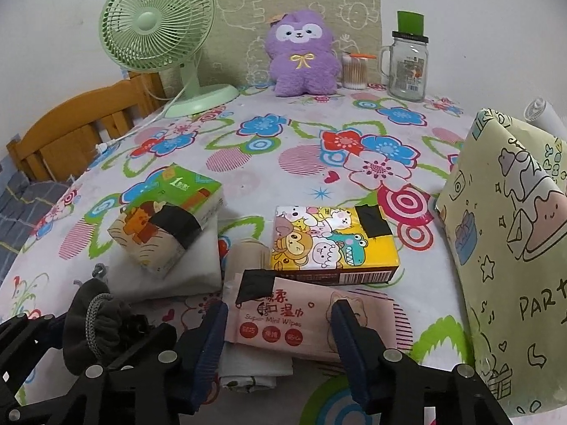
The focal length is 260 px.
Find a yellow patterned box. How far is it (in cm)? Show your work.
Position in the image: (321, 245)
Edges: (273, 245), (395, 244)
Apparent size = √((395 - 273)² + (245 - 244)²) = 122 px
Real size ≈ 7.3 cm
Depth = focal length × real size / apparent size = 260 × 7.3 / 122 = 15.6 cm
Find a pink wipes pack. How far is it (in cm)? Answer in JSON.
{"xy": [279, 314], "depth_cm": 12.3}
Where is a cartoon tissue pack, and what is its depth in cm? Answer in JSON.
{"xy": [171, 210], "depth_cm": 14.7}
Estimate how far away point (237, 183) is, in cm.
24.1
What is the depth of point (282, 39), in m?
0.38
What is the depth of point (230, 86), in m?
0.48
